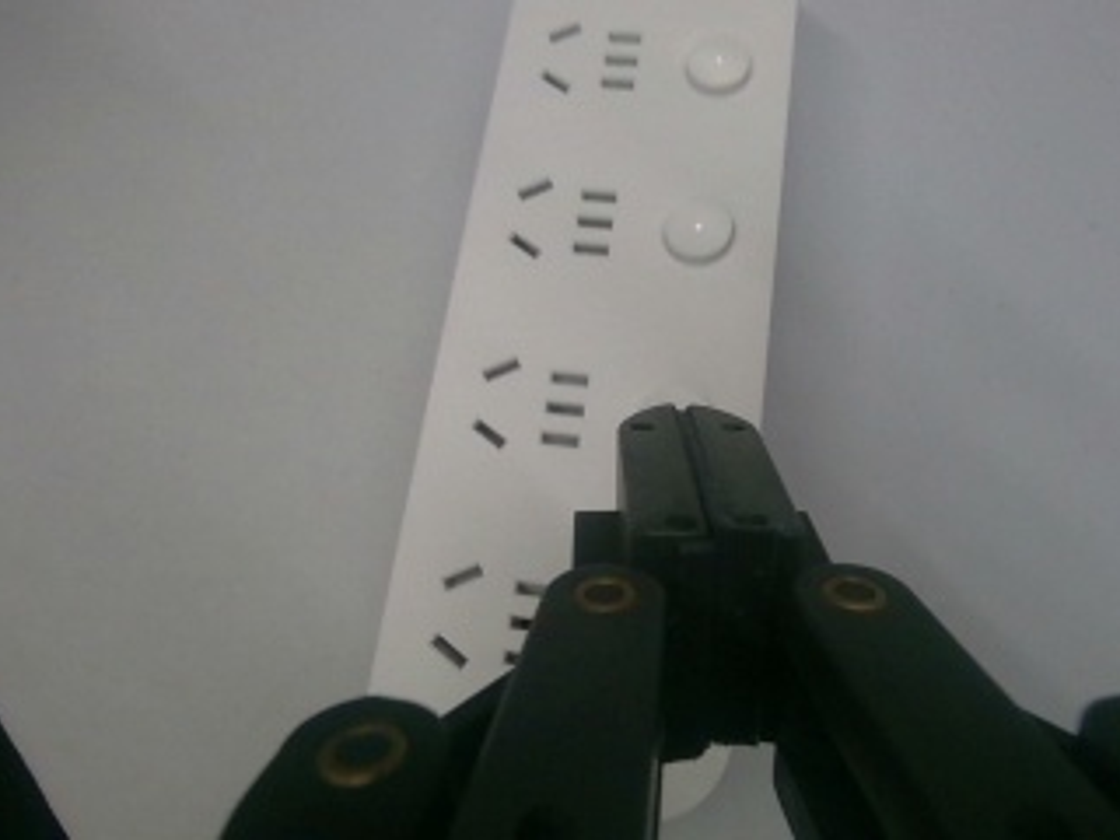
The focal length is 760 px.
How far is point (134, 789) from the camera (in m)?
0.166
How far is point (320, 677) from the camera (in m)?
0.170
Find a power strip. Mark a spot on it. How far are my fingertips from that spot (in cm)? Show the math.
Where the fingertips would meet: at (657, 478), depth ≈ 11.2 cm
Power strip: at (610, 295), depth ≈ 15.7 cm
Ahead = object depth - fingertip depth = 15.7 - 11.2 = 4.5 cm
Right of the fingertips ≈ -0.6 cm
Down from the fingertips ≈ -3.4 cm
Distance = sqrt(ahead^2 + right^2 + down^2) = sqrt(4.5^2 + (-0.6)^2 + (-3.4)^2) = 5.7 cm
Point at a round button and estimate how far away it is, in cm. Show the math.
Pixel: (698, 225)
Edges: (666, 234), (733, 234)
Apparent span = 733 - 666 = 67 px
True span ≈ 1.4 cm
Distance = focal length * true span / apparent span = 760 * 1.4 / 67 = 15.9 cm
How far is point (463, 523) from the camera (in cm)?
14.7
